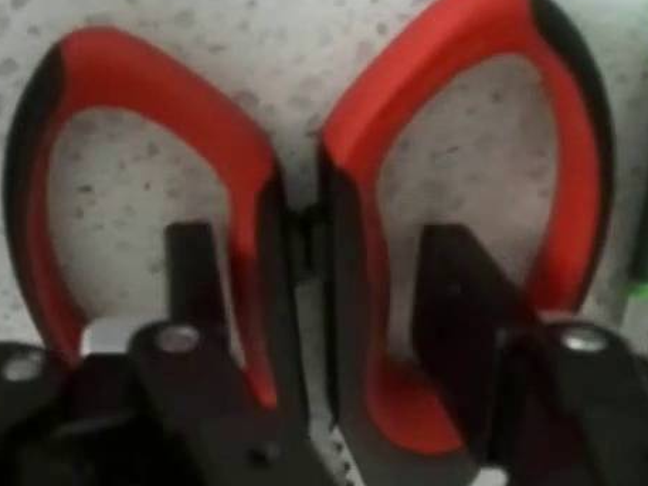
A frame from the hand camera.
Determine the additional camera distance of the surface at <227, 152> over the surface at <38, 451>.
A) 43 mm B) 26 mm C) 15 mm D) 72 mm
A
Determine the additional camera distance of the surface at <431, 133> over the surface at <610, 445>.
A) 133 mm B) 62 mm C) 286 mm
B
Could you work out the distance between the surface at <299, 176> and the surface at <437, 370>?
A) 22 mm B) 8 mm C) 37 mm D) 13 mm
C
Say the depth of the surface at <261, 264>.
A) 86 mm B) 164 mm
B
Checking: how far is the surface at <437, 370> from my camera right now?
A) 286 mm B) 173 mm
B
Estimate the camera's range to the surface at <299, 176>.
A) 782 mm B) 363 mm C) 169 mm
C
Give the 3D distance separating the surface at <610, 445> and the surface at <261, 264>.
A) 150 mm B) 69 mm C) 221 mm D) 101 mm
B
